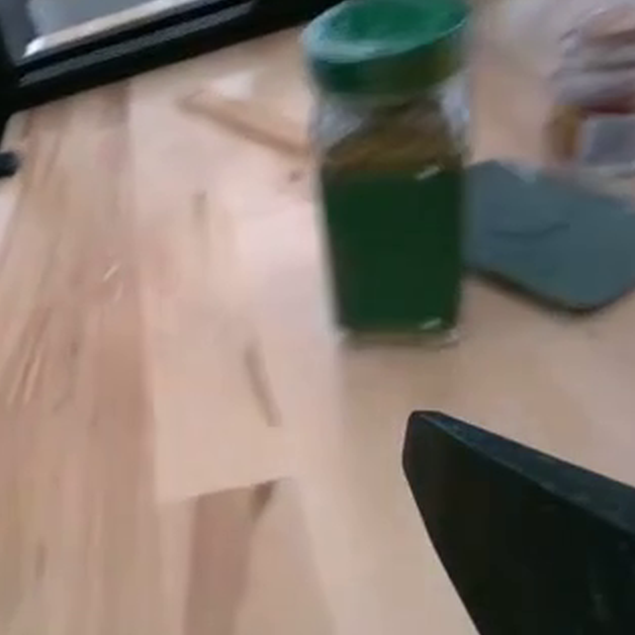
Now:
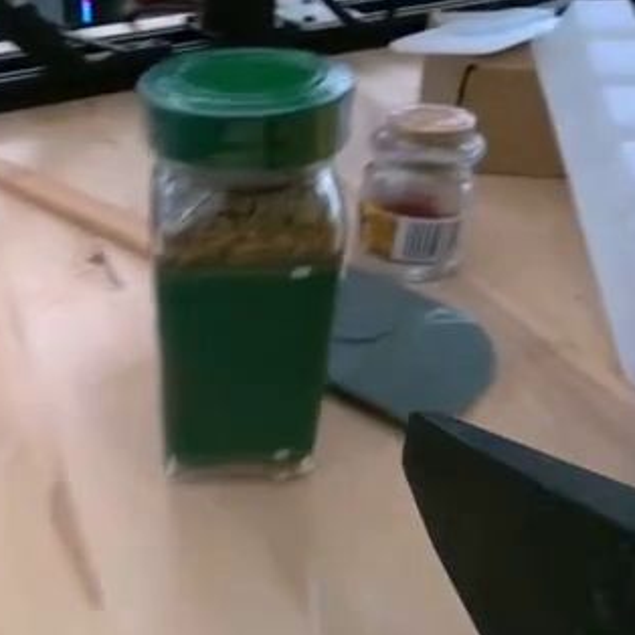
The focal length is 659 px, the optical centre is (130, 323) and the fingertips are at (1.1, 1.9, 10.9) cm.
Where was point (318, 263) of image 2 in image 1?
[444, 164]
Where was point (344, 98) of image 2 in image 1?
[462, 31]
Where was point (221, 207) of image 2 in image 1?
[363, 125]
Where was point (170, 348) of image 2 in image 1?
[332, 242]
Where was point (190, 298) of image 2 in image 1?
[342, 200]
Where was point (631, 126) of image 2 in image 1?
out of view
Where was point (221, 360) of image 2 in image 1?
[370, 247]
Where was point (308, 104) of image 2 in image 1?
[428, 39]
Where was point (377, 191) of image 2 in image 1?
[568, 94]
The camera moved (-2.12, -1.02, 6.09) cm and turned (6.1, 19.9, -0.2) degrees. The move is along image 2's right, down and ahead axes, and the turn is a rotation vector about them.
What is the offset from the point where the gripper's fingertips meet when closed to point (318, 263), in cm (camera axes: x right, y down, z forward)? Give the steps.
In image 1: (444, 164)
Lens distortion: small
With the camera's turn undone = (444, 164) rotated by (-6.1, -19.9, 0.2) degrees = (191, 249)
Parallax in x = 191 - 318 = -127 px
Pixels from centre = 191 - 130 = 61 px
Depth = (focal length × move right - pixels from centre × move ahead) / parallax = (659 × (-2.12) - 61 × 6.09) / (-127) = (-1397.08 - 371.49) / (-127) = -1768.57 / (-127) = 13.9 cm
Right of the camera = (x - centre x) × depth / focal length = (318 - 130) × 13.9 / 659 = 4.0 cm
Down from the camera = (y - centre y) × depth / focal length = (263 - 323) × 13.9 / 659 = -1.3 cm
From the fingertips = (right, down, depth) - fingertips = (4.0, -1.3, 13.9) - (1.1, 1.9, 10.9) = (2.9, -3.2, 3.0) cm
Between the fingers? no
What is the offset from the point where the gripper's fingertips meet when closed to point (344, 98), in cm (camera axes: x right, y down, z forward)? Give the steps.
In image 1: (462, 31)
Lens distortion: small
With the camera's turn undone = (462, 31) rotated by (-6.1, -19.9, 0.2) degrees = (203, 136)
Parallax in x = 203 - 344 = -141 px
Pixels from centre = 203 - 130 = 73 px
Depth = (focal length × move right - pixels from centre × move ahead) / parallax = (659 × (-2.12) - 73 × 6.09) / (-141) = (-1397.08 - 444.57) / (-141) = -1841.65 / (-141) = 13.1 cm
Right of the camera = (x - centre x) × depth / focal length = (344 - 130) × 13.1 / 659 = 4.3 cm
Down from the camera = (y - centre y) × depth / focal length = (98 - 323) × 13.1 / 659 = -4.5 cm
From the fingertips = (right, down, depth) - fingertips = (4.3, -4.5, 13.1) - (1.1, 1.9, 10.9) = (3.2, -6.4, 2.2) cm
Between the fingers? no
